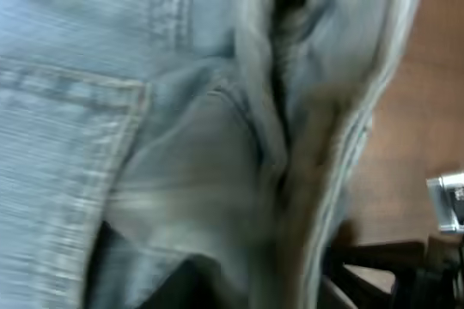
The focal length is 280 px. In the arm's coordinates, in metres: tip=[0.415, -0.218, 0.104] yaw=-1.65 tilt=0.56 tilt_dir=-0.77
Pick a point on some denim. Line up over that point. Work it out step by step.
Denim: pixel (142, 141)
Going straight down, the gripper lands at: (199, 207)
Gap right in the picture: about -0.032 m
Gap up in the picture: about 0.040 m
Picture right, in the arm's axes = (cos(yaw), sin(yaw)) = (cos(-1.65), sin(-1.65)) = (-0.079, -0.997)
Picture up, in the arm's axes = (-sin(yaw), cos(yaw)) = (0.997, -0.079)
Move = gap right * picture right + gap up * picture up = -0.032 * (-0.079, -0.997) + 0.040 * (0.997, -0.079) = (0.042, 0.029) m
Goal = tip + move = (0.415, -0.218) + (0.042, 0.029) = (0.457, -0.189) m
Length of the move = sqrt(0.042^2 + 0.029^2) = 0.051 m
Lined up already (within 0.02 m)? 0.051 >= 0.02, so no
